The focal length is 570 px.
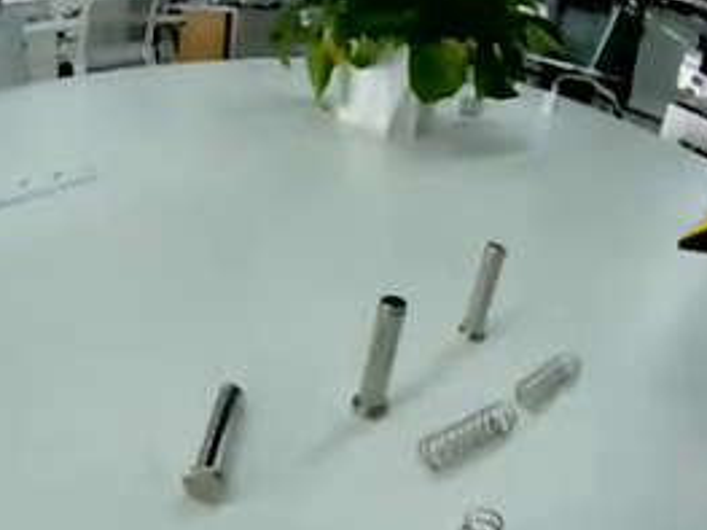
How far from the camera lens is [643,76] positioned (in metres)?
5.476

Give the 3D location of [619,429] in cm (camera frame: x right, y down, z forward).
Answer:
(14.9, 8.1, 27.9)

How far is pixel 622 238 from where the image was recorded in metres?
0.568

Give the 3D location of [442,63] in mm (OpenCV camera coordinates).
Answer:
(110, -245, 652)

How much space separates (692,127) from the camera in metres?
4.889

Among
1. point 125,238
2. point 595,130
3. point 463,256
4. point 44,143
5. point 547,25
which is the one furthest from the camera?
point 595,130

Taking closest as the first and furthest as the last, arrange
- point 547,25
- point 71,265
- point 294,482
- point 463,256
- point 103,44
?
1. point 294,482
2. point 71,265
3. point 463,256
4. point 547,25
5. point 103,44

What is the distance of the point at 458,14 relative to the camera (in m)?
0.633

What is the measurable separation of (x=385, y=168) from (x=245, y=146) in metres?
0.153

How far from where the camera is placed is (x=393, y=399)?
269 millimetres

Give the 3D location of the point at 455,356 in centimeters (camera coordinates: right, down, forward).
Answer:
(5.8, 4.9, 31.2)

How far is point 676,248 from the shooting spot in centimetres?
59.3

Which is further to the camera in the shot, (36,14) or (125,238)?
(36,14)

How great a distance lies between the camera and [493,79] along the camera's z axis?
73.7 cm

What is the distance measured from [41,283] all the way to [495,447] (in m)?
0.277

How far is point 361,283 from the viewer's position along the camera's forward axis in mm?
367

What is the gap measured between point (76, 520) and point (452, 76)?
622mm

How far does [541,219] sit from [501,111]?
0.672 meters

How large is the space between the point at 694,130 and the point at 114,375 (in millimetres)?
6023

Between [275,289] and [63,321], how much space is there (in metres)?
0.127

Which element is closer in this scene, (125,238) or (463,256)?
(125,238)

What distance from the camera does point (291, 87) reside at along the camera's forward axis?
0.995 m

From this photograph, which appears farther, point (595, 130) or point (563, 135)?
point (595, 130)
